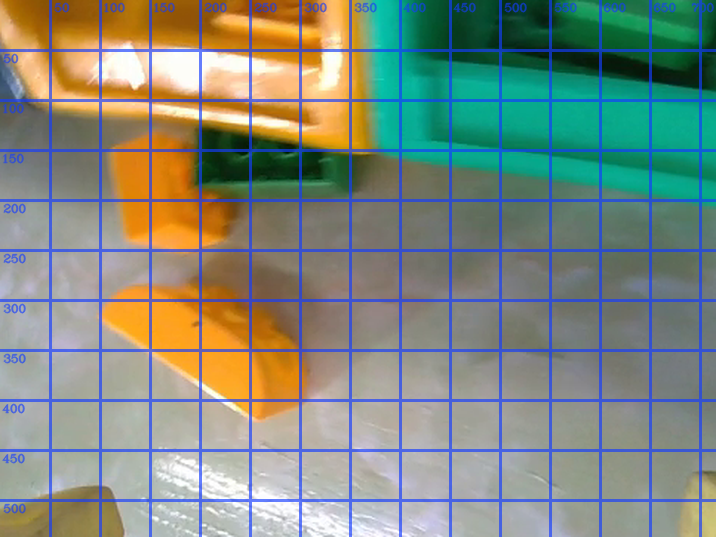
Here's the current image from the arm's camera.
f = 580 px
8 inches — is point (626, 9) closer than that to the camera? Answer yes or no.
Yes
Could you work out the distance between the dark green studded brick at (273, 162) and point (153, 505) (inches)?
~5.1 inches
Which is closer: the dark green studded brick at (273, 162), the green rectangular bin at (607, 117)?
The green rectangular bin
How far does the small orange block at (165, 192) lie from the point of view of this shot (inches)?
~7.2 inches
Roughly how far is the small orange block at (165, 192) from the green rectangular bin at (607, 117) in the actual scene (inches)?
~5.1 inches
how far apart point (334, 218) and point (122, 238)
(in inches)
~3.3 inches
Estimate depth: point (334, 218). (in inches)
~7.8 inches
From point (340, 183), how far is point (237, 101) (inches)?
~1.5 inches
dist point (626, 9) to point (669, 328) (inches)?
~3.5 inches
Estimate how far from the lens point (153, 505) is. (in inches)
~8.3 inches
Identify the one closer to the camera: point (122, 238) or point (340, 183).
Point (340, 183)
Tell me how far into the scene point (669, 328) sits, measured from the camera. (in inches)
~6.5 inches
